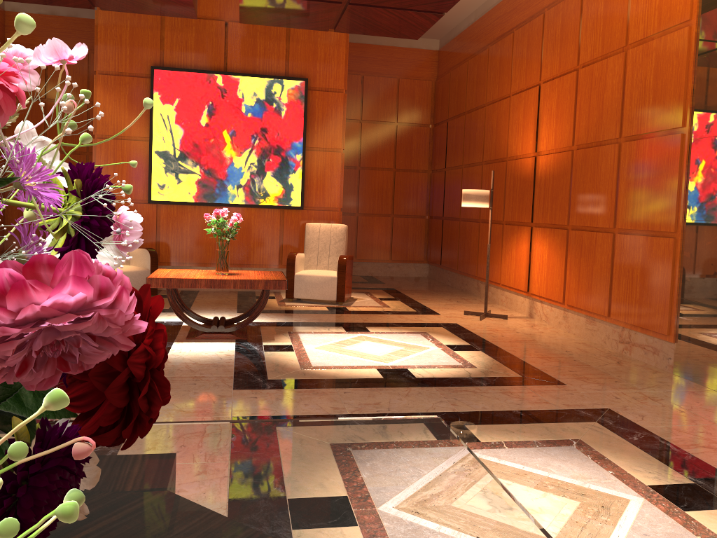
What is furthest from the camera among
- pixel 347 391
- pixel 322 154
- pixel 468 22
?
pixel 468 22

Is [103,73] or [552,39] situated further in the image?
[103,73]

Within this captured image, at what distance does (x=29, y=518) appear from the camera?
0.35m

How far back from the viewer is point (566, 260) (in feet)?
20.8

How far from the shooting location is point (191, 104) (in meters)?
7.98

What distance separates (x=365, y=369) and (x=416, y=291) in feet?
14.9

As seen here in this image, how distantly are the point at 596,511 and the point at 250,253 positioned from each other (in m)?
6.35

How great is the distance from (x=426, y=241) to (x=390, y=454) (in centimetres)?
1002

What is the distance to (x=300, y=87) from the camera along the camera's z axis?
27.0 ft

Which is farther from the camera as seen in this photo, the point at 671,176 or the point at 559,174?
the point at 559,174

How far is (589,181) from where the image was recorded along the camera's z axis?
234 inches

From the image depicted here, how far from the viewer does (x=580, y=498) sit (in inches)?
102

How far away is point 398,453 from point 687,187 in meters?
4.40

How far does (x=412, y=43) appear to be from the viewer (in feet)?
35.4

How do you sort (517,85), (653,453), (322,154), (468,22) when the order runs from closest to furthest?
1. (653,453)
2. (517,85)
3. (322,154)
4. (468,22)

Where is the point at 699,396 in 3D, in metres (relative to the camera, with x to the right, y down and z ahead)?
(2.30, 1.03, 4.19)

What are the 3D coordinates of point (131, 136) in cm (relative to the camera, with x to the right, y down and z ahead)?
(-290, -137, 795)

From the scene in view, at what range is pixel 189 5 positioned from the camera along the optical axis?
6.68 meters

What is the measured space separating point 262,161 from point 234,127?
22.0 inches

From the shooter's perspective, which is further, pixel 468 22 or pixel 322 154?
pixel 468 22

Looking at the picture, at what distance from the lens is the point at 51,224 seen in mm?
538

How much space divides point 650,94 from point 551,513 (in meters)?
3.84

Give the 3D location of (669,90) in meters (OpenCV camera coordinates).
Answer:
(2.44, -1.21, 4.86)
